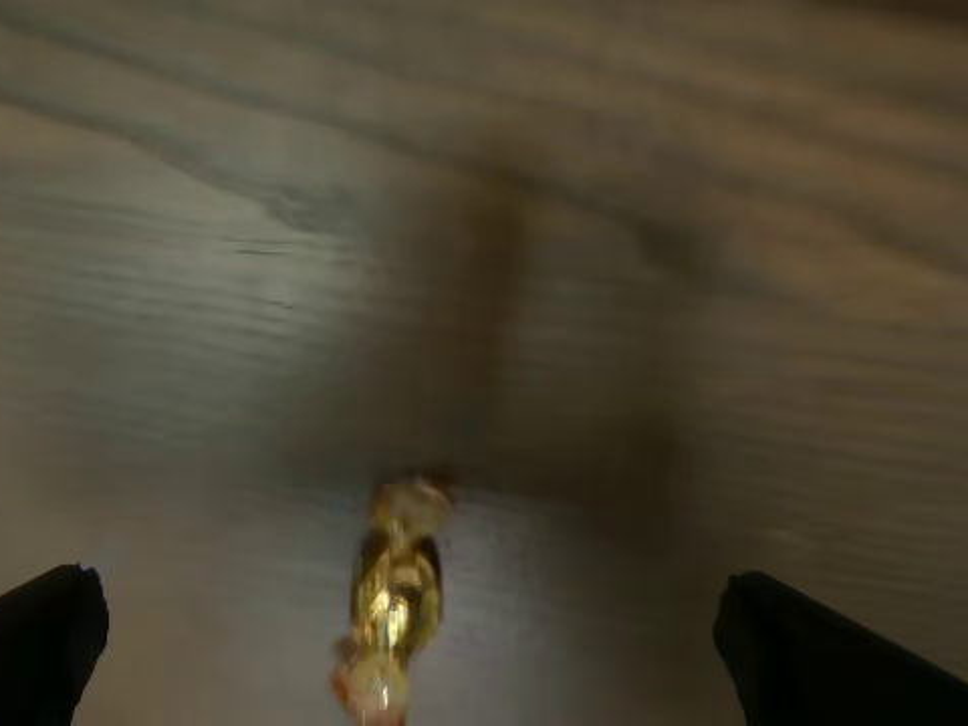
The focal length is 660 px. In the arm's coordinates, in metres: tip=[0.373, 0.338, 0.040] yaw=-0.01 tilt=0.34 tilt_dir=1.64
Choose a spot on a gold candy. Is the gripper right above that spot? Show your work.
Gold candy: pixel (398, 587)
Going straight down, the gripper lands at: (427, 465)
Offset right in the image ≈ -0.006 m
Offset up in the image ≈ -0.024 m
Image right, in the arm's axes = (cos(yaw), sin(yaw)) = (cos(-0.01), sin(-0.01)) = (1.000, -0.010)
Image up, in the arm's axes = (-sin(yaw), cos(yaw)) = (0.010, 1.000)
Move = offset right · image right + offset up · image up = -0.006 · (1.000, -0.010) + (-0.024) · (0.010, 1.000) = (-0.006, -0.024) m
Goal = tip + move = (0.373, 0.338) + (-0.006, -0.024) = (0.367, 0.314) m
Length of the move = √((-0.006)² + (-0.024)²) = 0.025 m
Lined up (within 0.02 m)? 0.025 ≥ 0.02, so no
